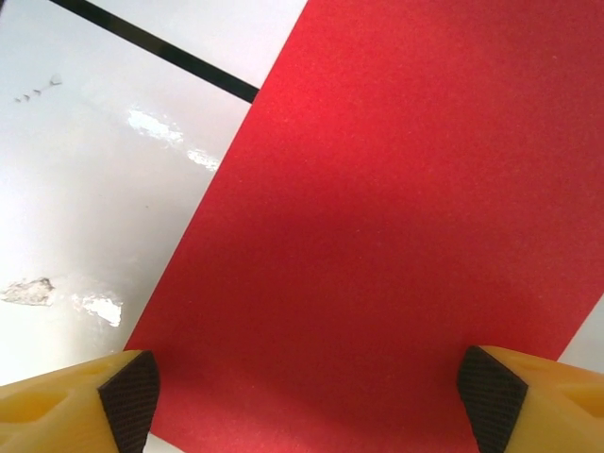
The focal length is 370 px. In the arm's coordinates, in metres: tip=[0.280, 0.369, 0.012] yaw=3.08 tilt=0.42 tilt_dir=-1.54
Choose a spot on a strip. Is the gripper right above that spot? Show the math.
Strip: at (185, 60)
Where the gripper would land: (310, 365)
Gap right in the picture ~ -0.028 m
Gap up in the picture ~ 0.075 m
Picture right, in the arm's axes = (cos(yaw), sin(yaw)) = (cos(3.08), sin(3.08)) = (-0.998, 0.062)
Picture up, in the arm's axes = (-sin(yaw), cos(yaw)) = (-0.062, -0.998)
Move = gap right * picture right + gap up * picture up = -0.028 * (-0.998, 0.062) + 0.075 * (-0.062, -0.998) = (0.023, -0.077) m
Target = tip + move = (0.280, 0.369) + (0.023, -0.077) = (0.303, 0.292) m
Distance to move = sqrt(0.023**2 + (-0.077)**2) = 0.080 m
Lined up (within 0.02 m)? 0.080 >= 0.02, so no
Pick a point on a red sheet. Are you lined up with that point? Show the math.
Red sheet: at (399, 214)
Where the gripper would land: (310, 365)
Gap right in the picture ~ 0.023 m
Gap up in the picture ~ 0.037 m
Picture right, in the arm's axes = (cos(yaw), sin(yaw)) = (cos(3.08), sin(3.08)) = (-0.998, 0.062)
Picture up, in the arm's axes = (-sin(yaw), cos(yaw)) = (-0.062, -0.998)
Move = gap right * picture right + gap up * picture up = 0.023 * (-0.998, 0.062) + 0.037 * (-0.062, -0.998) = (-0.025, -0.036) m
Target = tip + move = (0.280, 0.369) + (-0.025, -0.036) = (0.255, 0.333) m
Distance to move = sqrt((-0.025)**2 + (-0.036)**2) = 0.044 m
Lined up (within 0.02 m)? 0.044 >= 0.02, so no
